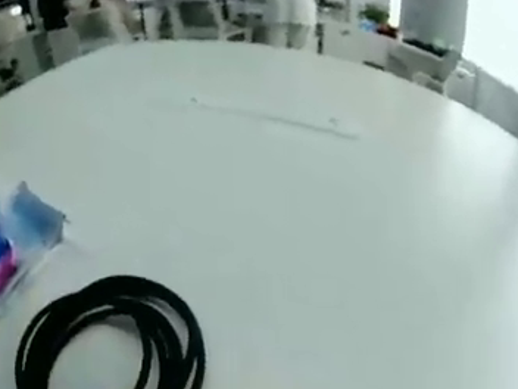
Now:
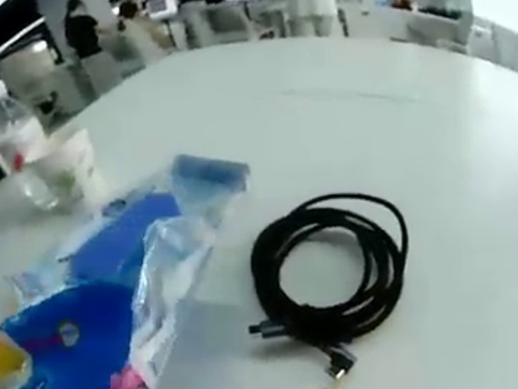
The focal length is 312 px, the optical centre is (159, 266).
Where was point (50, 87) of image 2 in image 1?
[12, 55]
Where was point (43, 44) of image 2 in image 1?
[19, 9]
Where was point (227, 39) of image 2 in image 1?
[197, 34]
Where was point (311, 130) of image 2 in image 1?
[191, 162]
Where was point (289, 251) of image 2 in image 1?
[71, 337]
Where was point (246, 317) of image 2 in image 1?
out of view
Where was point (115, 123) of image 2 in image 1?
[16, 119]
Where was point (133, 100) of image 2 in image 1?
[48, 93]
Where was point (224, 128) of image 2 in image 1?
[100, 146]
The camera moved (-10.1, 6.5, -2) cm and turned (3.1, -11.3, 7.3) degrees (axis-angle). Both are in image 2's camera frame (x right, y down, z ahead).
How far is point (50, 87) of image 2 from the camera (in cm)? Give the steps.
Same point in image 1: (12, 55)
Lens distortion: too large to triangulate
Depth by eye ≈ 341.4 cm
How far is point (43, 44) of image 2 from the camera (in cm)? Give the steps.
Same point in image 1: (19, 9)
Lens distortion: too large to triangulate
Depth by eye ≈ 338.4 cm
